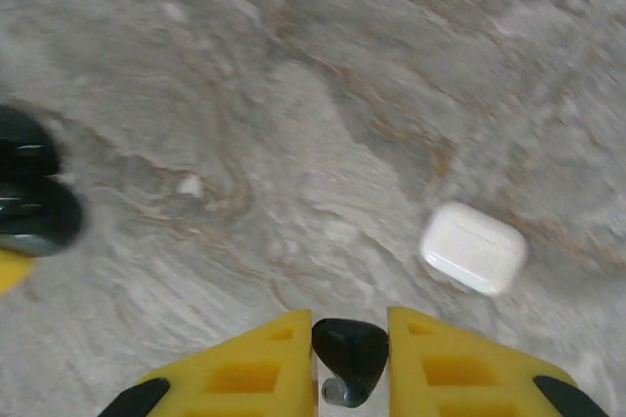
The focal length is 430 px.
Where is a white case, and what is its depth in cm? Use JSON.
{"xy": [475, 249], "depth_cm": 26.2}
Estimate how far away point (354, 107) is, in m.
0.33
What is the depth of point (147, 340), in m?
0.32
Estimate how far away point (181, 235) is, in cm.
34.1
